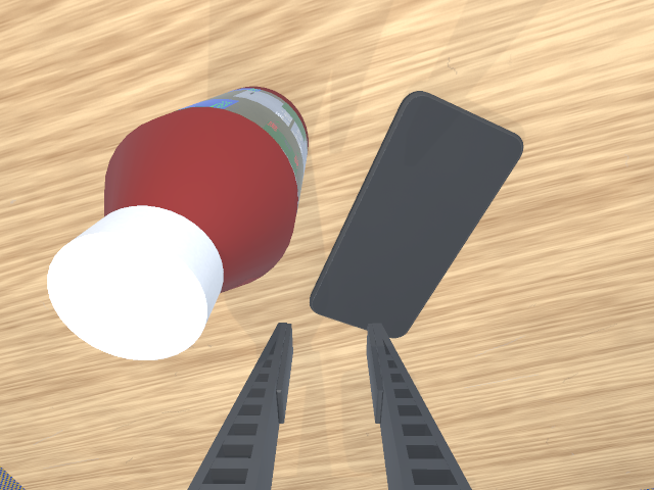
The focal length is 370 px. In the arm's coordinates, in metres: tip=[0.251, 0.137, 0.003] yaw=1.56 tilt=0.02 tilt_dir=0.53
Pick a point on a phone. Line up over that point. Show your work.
Phone: pixel (414, 213)
Spot straight below the gripper: (328, 241)
Offset right in the picture: about 0.052 m
Offset up in the picture: about 0.023 m
Picture right, in the arm's axes = (cos(yaw), sin(yaw)) = (cos(1.56), sin(1.56)) = (0.011, 1.000)
Picture up, in the arm's axes = (-sin(yaw), cos(yaw)) = (-1.000, 0.011)
Move = offset right * picture right + offset up * picture up = 0.052 * (0.011, 1.000) + 0.023 * (-1.000, 0.011) = (-0.022, 0.052) m
Goal = tip + move = (0.251, 0.137) + (-0.022, 0.052) = (0.229, 0.189) m
Distance to move = sqrt((-0.022)^2 + 0.052^2) = 0.056 m
Lined up before the move (within 0.02 m)? 0.056 >= 0.02, so no
